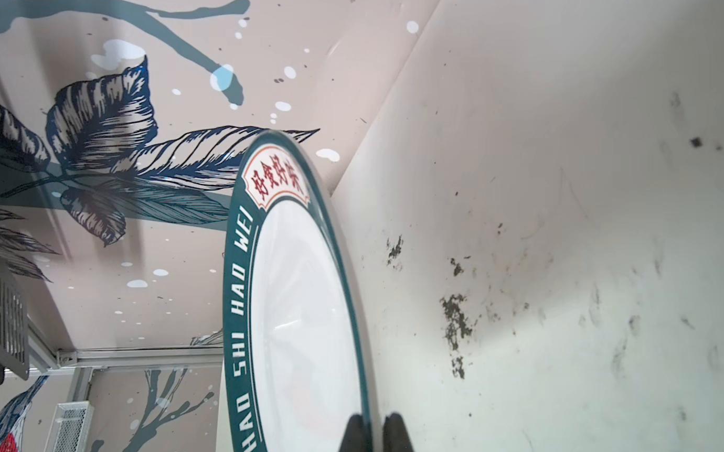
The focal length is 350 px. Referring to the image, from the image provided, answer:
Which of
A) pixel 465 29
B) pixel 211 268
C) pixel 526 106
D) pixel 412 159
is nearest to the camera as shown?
pixel 526 106

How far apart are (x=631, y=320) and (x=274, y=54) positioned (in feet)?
1.035

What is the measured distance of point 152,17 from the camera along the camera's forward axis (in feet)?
0.941

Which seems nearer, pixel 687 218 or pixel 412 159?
pixel 687 218

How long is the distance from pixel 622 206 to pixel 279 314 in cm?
16.1

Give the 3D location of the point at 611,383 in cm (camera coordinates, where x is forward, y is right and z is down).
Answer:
(13.2, 9.7, 5.7)

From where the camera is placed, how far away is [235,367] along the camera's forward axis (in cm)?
22.1

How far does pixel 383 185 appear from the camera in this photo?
1.071 feet

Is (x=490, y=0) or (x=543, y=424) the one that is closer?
(x=543, y=424)

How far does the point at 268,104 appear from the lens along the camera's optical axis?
362 millimetres

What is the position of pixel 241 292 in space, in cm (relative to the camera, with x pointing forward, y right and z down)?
(21.9, -7.3, 3.8)

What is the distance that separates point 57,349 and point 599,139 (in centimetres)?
106.2

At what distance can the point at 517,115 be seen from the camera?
0.189m

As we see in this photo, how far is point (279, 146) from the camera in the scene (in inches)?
5.42

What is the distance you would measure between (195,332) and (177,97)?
0.655 meters

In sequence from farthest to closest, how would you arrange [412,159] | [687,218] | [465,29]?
[412,159] > [465,29] > [687,218]

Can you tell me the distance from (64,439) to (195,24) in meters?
0.870

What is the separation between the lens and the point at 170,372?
35.76 inches

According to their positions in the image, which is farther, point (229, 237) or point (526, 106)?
point (229, 237)

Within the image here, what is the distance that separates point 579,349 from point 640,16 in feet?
0.422

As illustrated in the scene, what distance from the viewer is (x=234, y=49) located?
12.33 inches

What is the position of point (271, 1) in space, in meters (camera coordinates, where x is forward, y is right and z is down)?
(0.283, -0.071, -0.165)

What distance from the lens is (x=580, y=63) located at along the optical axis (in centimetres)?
15.8
